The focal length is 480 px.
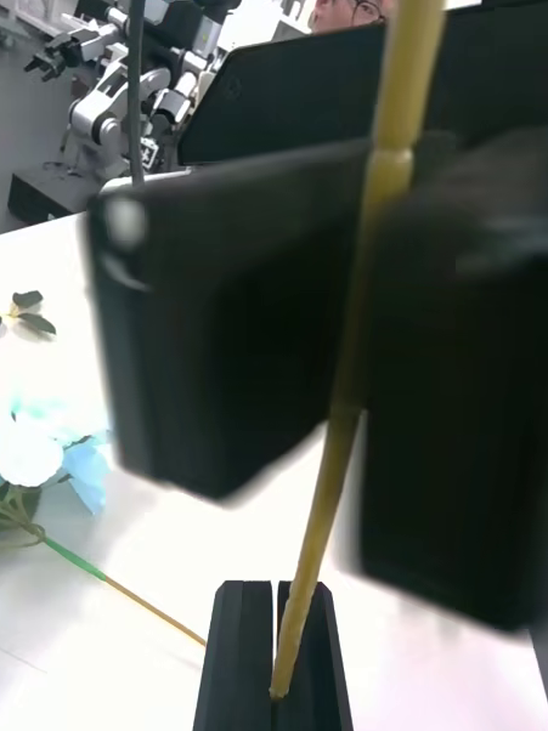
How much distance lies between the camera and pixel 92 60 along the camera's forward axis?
1931 mm

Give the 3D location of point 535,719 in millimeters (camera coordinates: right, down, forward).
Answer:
(211, 286, 384)

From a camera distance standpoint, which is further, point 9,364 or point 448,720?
point 9,364

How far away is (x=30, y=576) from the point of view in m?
0.302

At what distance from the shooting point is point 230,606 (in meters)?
0.098

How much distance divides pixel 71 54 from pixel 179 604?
2213 mm

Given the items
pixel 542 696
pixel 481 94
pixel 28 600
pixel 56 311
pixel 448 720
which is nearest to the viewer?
pixel 481 94

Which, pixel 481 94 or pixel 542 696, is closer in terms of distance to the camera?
pixel 481 94

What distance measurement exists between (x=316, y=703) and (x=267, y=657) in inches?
0.45

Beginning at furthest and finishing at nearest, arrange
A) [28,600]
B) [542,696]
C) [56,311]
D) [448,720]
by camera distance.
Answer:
[56,311] → [542,696] → [448,720] → [28,600]

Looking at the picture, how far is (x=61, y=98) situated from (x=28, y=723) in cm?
456.5

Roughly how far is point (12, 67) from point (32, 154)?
1936mm

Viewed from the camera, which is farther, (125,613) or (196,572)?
(196,572)

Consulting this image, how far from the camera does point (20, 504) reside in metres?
0.301

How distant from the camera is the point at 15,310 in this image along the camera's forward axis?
489 mm

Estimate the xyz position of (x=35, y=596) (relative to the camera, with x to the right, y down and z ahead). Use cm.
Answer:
(-14.7, 14.3, 29.4)

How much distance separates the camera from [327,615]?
3.88 inches

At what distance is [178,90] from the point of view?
1974mm

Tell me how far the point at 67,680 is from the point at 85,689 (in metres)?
0.011

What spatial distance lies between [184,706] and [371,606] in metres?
0.178

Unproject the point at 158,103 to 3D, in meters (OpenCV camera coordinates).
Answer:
(-0.473, -1.077, 1.927)

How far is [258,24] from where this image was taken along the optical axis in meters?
2.554

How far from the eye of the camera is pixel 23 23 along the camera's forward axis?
459.9 cm
